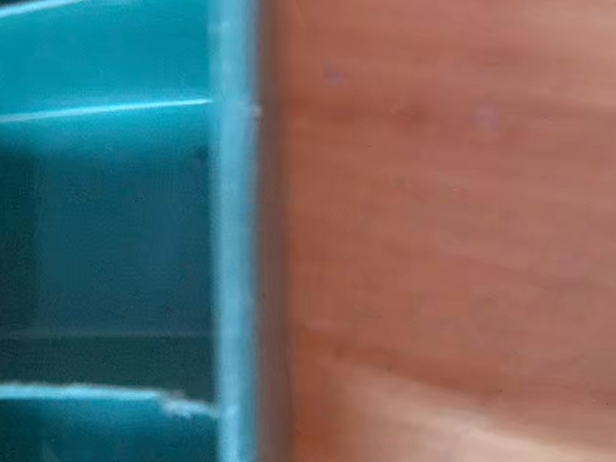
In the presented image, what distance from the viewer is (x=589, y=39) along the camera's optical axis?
14.4 cm

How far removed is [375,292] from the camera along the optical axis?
0.153 meters

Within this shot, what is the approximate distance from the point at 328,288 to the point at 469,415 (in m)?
0.042

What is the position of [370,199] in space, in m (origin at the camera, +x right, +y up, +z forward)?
(0.015, 0.008, 0.154)

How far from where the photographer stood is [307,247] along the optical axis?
15.8 cm

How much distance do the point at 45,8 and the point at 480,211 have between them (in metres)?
0.102

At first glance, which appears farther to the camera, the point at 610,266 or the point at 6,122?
the point at 6,122

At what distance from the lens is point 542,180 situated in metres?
0.145

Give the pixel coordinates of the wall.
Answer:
(236, 245)

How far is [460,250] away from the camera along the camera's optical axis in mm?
149

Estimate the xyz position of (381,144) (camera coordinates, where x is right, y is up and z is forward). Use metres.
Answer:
(0.017, 0.020, 0.154)

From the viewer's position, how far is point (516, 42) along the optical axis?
0.485 feet

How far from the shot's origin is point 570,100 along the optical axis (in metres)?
0.145

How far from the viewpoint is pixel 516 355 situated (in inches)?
5.72

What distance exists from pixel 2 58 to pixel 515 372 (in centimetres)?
12.9

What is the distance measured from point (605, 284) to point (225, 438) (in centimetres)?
9.9
